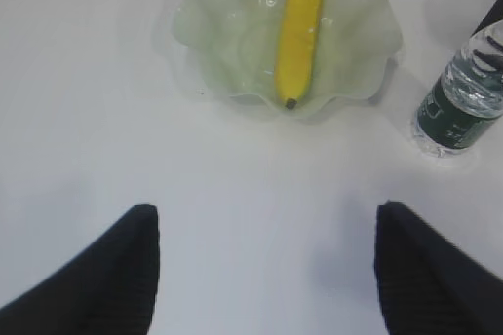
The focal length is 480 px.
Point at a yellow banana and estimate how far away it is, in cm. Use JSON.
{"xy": [302, 7], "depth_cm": 48.5}
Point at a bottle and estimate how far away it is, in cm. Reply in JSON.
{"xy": [493, 67], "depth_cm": 35.7}
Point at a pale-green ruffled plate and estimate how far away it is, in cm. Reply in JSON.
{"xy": [229, 15], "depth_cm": 51.1}
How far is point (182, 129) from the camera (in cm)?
45.1
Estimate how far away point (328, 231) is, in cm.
41.1
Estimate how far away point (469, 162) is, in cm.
45.9
